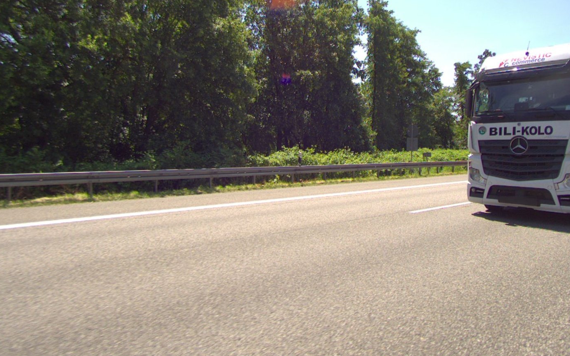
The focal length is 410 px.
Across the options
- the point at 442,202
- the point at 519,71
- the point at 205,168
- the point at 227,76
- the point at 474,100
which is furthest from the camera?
the point at 227,76

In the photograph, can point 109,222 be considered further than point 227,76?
No

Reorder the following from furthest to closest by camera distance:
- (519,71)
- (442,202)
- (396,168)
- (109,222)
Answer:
1. (396,168)
2. (442,202)
3. (519,71)
4. (109,222)

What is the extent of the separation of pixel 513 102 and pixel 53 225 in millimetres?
10793

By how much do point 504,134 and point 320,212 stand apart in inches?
175

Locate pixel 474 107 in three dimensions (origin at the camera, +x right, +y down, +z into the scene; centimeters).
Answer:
(468, -167, 995)

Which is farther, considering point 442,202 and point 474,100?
point 442,202

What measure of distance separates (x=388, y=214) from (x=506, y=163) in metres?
2.87

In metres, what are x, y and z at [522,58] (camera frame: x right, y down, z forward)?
(5.26, -2.55, 8.86)

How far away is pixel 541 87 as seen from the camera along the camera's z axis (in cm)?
1020

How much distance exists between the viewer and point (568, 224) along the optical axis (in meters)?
8.10

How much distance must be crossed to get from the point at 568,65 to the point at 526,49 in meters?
0.98

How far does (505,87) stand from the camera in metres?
10.4

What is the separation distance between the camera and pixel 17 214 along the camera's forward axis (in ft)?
29.9

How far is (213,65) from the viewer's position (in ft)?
62.1

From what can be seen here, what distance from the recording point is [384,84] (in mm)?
44674

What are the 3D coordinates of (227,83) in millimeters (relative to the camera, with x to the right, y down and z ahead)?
(-2798, -4425, 19505)

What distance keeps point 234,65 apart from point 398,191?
11484 millimetres

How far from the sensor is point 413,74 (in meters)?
60.2

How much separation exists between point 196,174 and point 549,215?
10.2 meters

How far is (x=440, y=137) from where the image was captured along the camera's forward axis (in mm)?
61163

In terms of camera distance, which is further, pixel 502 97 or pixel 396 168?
pixel 396 168

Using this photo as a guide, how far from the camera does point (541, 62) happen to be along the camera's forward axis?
853cm
